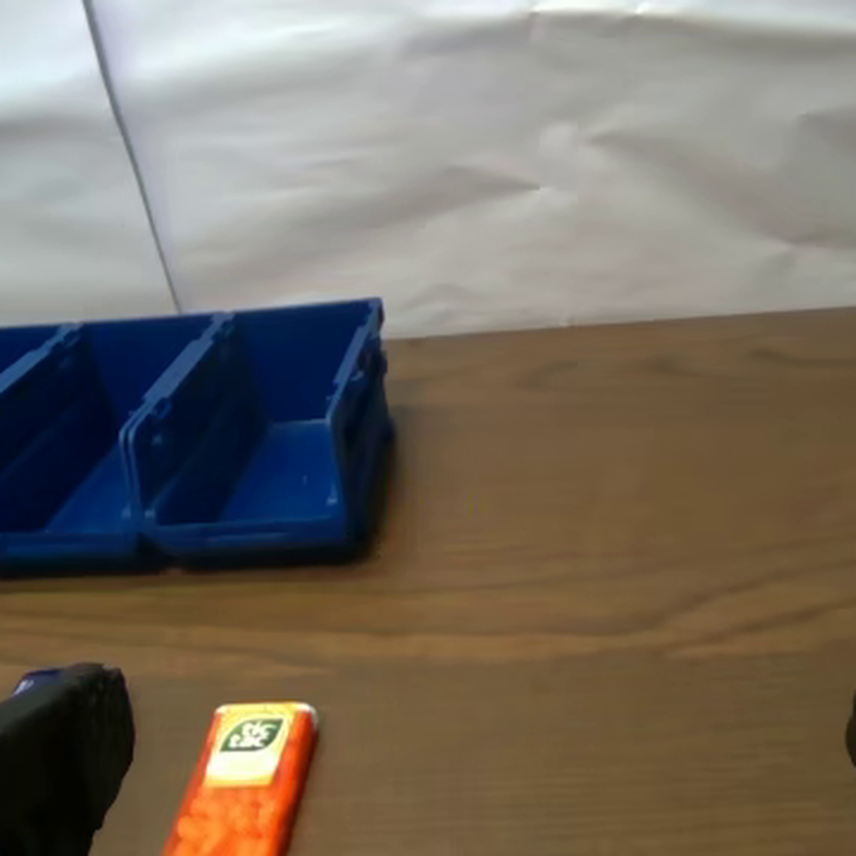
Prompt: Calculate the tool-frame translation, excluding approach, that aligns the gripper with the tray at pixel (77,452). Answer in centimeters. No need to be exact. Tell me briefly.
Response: Move 26cm to the left and 16cm down.

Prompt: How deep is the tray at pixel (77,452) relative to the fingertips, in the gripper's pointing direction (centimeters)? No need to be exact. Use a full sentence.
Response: The axial distance from the jaws to the tray at pixel (77,452) is 33cm.

